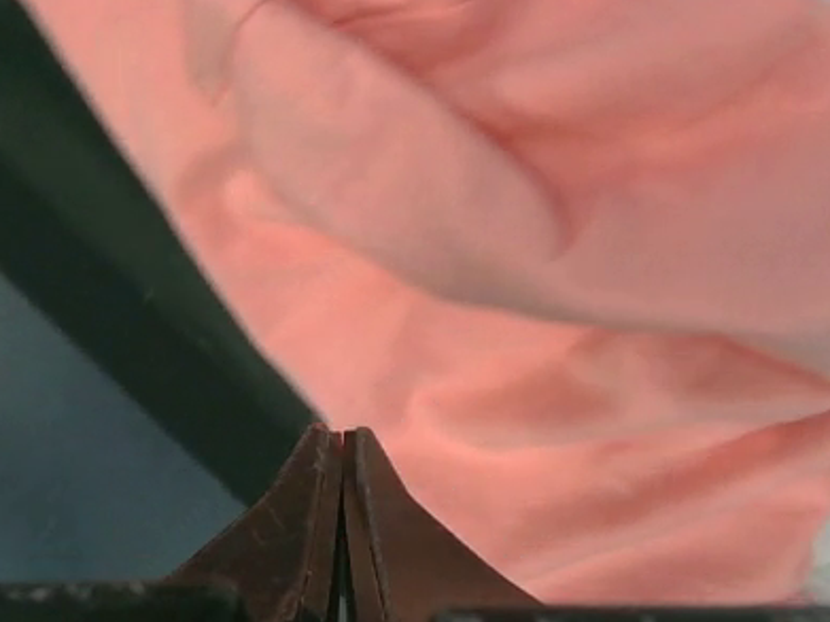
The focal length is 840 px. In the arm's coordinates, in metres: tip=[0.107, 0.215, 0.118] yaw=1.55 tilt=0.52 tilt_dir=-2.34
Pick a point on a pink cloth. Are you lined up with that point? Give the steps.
Pink cloth: pixel (618, 223)
Where the gripper would land: (496, 218)
Gap right in the image ≈ 0.037 m
Gap up in the image ≈ 0.030 m
Image right, in the arm's axes = (cos(yaw), sin(yaw)) = (cos(1.55), sin(1.55)) = (0.021, 1.000)
Image up, in the arm's axes = (-sin(yaw), cos(yaw)) = (-1.000, 0.021)
Move = gap right · image right + gap up · image up = 0.037 · (0.021, 1.000) + 0.030 · (-1.000, 0.021) = (-0.029, 0.038) m
Goal = tip + move = (0.107, 0.215) + (-0.029, 0.038) = (0.078, 0.253) m
Distance to move = √((-0.029)² + 0.038²) = 0.048 m
Lined up (within 0.02 m)? 0.048 ≥ 0.02, so no
